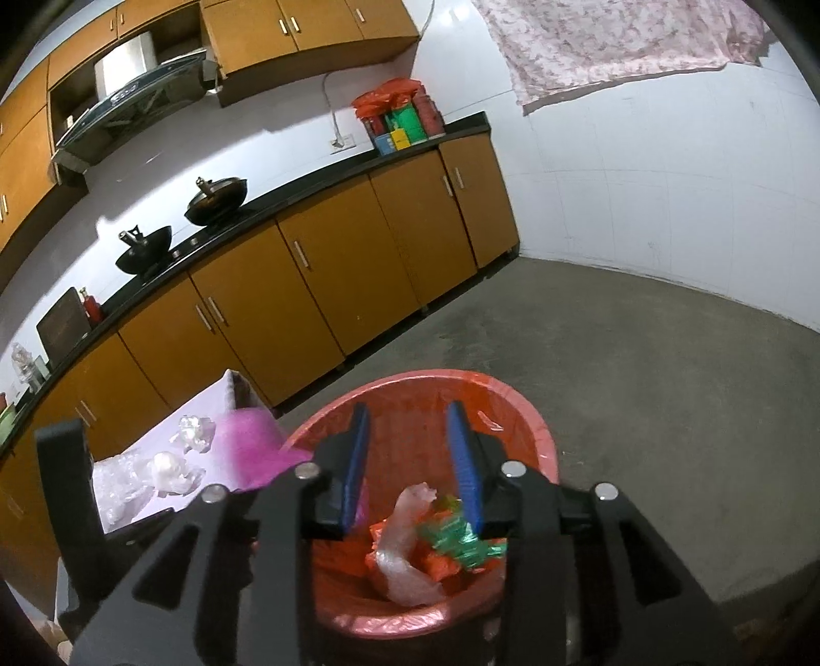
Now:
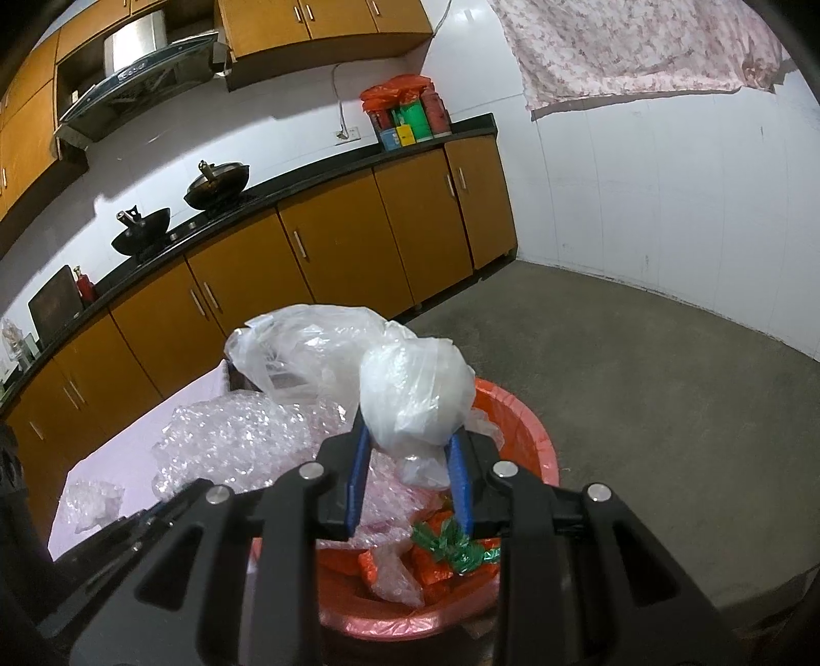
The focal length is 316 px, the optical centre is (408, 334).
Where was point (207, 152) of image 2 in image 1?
[204, 168]
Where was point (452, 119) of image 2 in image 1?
[446, 120]
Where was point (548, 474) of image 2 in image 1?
[546, 465]
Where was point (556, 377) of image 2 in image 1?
[565, 370]
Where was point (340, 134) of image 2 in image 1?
[335, 143]
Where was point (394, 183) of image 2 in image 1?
[391, 187]
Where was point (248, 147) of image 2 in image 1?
[245, 161]
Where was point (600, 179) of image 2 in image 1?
[596, 169]
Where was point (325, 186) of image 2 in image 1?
[322, 195]
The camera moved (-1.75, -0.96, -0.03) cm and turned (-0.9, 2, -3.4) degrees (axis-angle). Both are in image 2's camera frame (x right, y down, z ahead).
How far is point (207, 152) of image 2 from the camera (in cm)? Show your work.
Match in image 1: (204, 168)
Lens distortion: too large to triangulate
Estimated depth ≈ 117.0 cm
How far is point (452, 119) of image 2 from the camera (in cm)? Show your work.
Match in image 1: (446, 120)
Lens distortion: too large to triangulate
Estimated depth ≈ 152.5 cm
